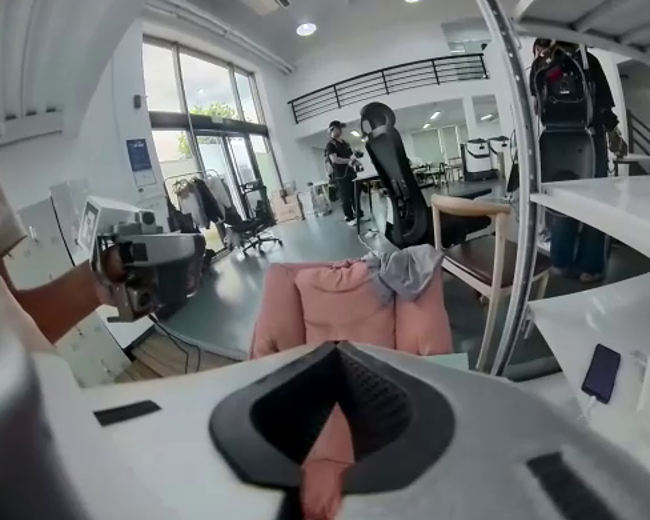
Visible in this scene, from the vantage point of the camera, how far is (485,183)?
138.29 inches

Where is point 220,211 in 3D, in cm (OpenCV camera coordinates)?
(-173.2, -77.6, 307.1)

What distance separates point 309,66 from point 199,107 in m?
3.72

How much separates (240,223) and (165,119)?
2.33 meters

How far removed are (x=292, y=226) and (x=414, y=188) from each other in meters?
3.77

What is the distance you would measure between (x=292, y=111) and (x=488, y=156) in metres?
5.78

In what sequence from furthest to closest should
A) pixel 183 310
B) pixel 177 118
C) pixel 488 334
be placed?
pixel 177 118 → pixel 183 310 → pixel 488 334

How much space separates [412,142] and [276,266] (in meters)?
5.89

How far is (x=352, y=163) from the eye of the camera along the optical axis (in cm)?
270.7

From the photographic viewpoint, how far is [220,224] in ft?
11.31

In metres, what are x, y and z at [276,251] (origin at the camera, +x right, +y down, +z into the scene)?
(-0.783, -0.135, 3.200)

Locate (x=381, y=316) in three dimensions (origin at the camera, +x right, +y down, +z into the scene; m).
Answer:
(0.193, 0.197, 0.668)

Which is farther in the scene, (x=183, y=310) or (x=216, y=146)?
(x=216, y=146)

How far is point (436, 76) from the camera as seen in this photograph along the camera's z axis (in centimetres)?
358.4

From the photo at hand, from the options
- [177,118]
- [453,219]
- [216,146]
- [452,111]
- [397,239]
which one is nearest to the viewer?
[453,219]

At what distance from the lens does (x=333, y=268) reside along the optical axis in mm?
752

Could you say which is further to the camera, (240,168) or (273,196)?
(273,196)

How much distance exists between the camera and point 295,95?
5103 mm

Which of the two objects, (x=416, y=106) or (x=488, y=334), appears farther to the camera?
(x=416, y=106)

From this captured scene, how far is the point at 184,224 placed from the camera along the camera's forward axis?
103.62 inches

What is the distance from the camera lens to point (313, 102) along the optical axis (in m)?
5.05

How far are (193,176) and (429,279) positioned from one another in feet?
13.04

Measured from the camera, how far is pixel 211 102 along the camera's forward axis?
10.855 ft
